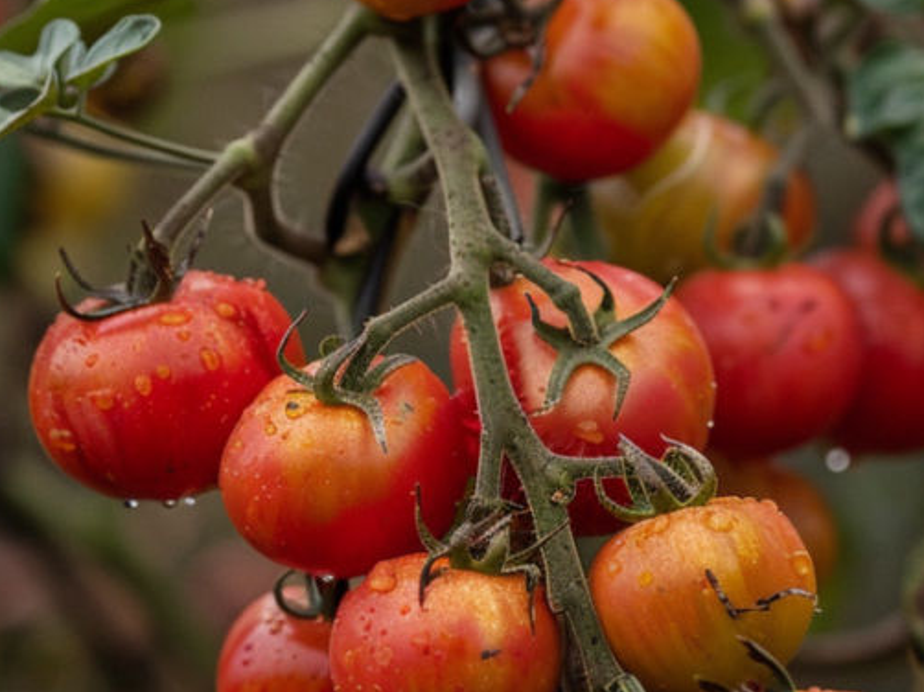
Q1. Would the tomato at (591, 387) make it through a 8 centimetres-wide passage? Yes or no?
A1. yes

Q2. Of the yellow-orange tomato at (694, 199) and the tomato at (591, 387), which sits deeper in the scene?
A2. the yellow-orange tomato

